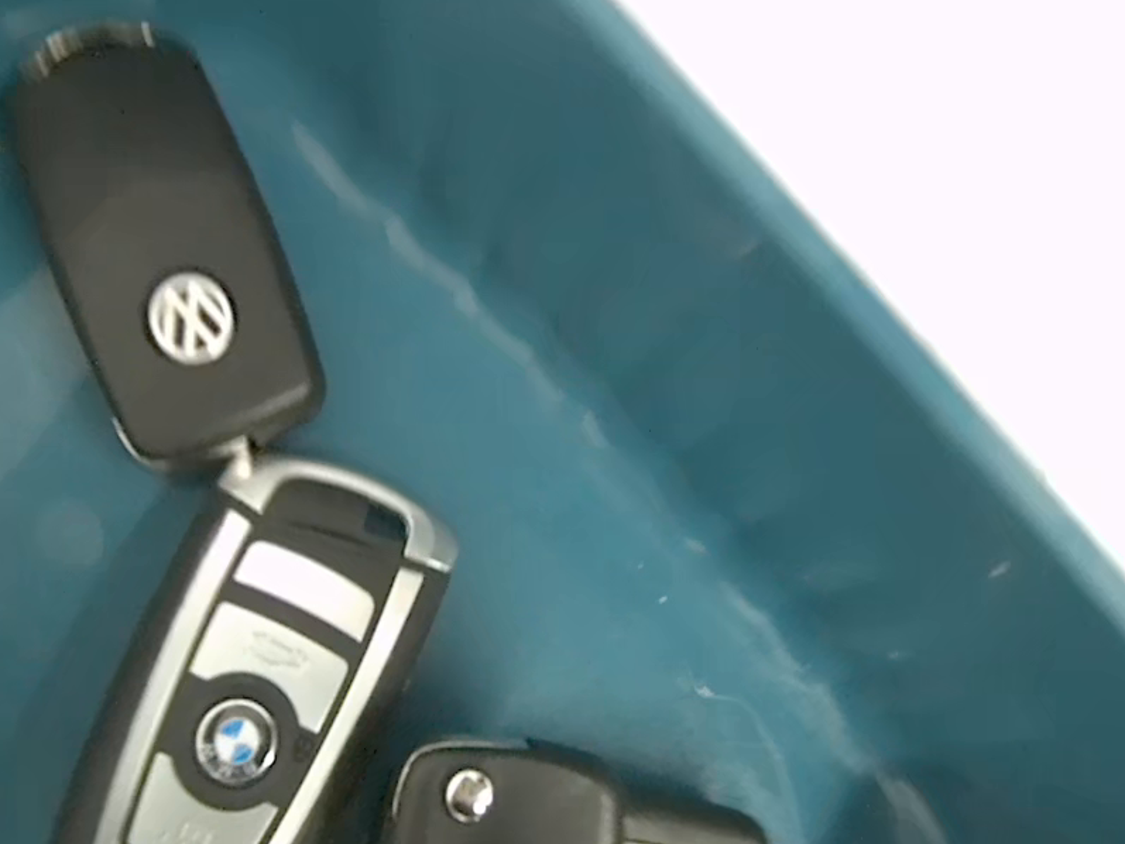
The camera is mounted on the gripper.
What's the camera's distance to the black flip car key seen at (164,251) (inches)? 5.5 inches
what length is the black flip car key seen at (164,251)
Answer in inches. 2.5 inches
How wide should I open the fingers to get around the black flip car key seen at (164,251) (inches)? 1.2 inches
